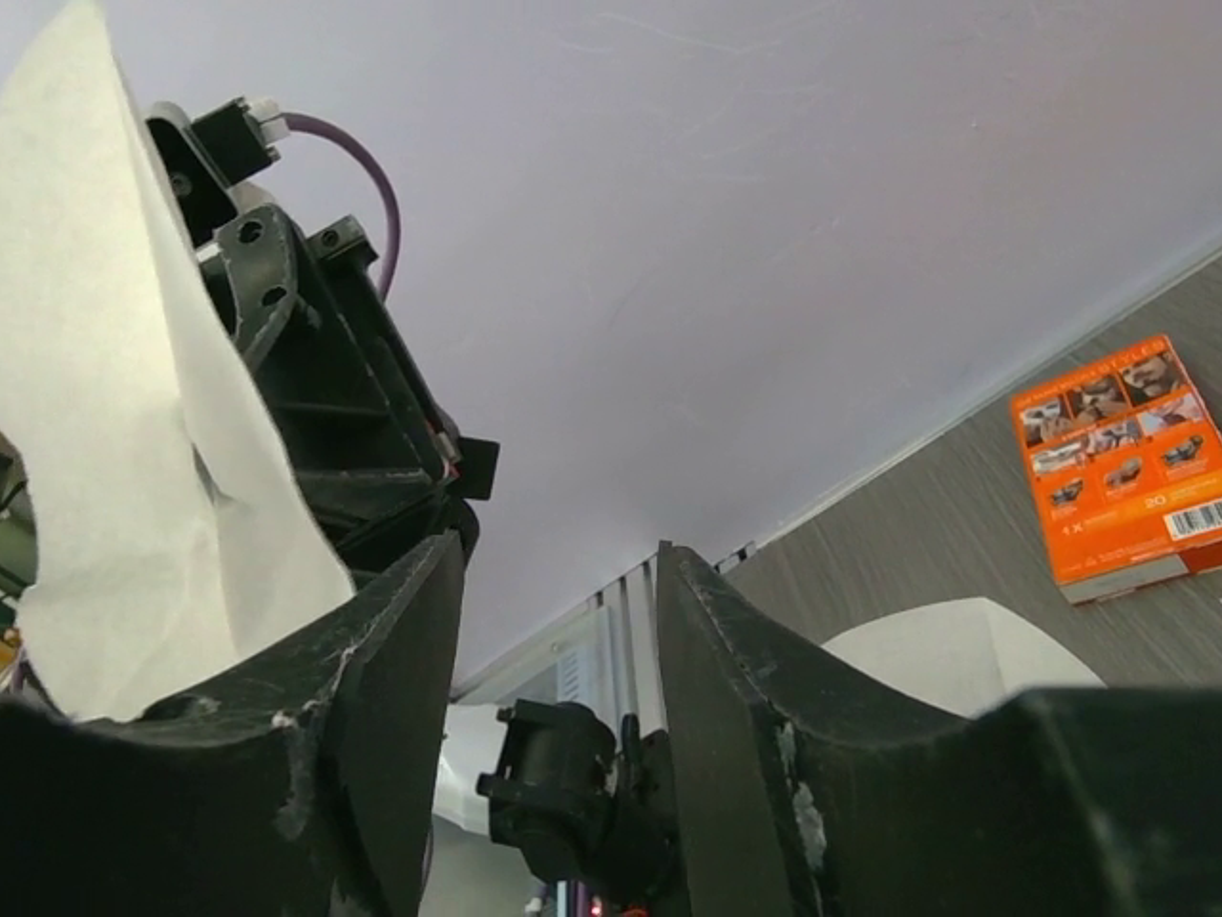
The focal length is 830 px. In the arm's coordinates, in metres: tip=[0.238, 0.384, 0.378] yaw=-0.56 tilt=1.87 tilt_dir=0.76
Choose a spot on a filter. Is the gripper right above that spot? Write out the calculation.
Filter: pixel (119, 384)
Going straight down, the gripper lands: below the picture
Offset right in the picture ≈ -0.040 m
Offset up in the picture ≈ 0.009 m
Picture right, in the arm's axes = (cos(yaw), sin(yaw)) = (cos(-0.56), sin(-0.56)) = (0.847, -0.531)
Picture up, in the arm's axes = (-sin(yaw), cos(yaw)) = (0.531, 0.847)
Move = offset right · picture right + offset up · picture up = -0.040 · (0.847, -0.531) + 0.009 · (0.531, 0.847) = (-0.029, 0.029) m
New position = tip + move = (0.238, 0.384) + (-0.029, 0.029) = (0.209, 0.413) m
Length of the move = √((-0.029)² + 0.029²) = 0.041 m
Lined up (within 0.02 m)? 0.041 ≥ 0.02, so no
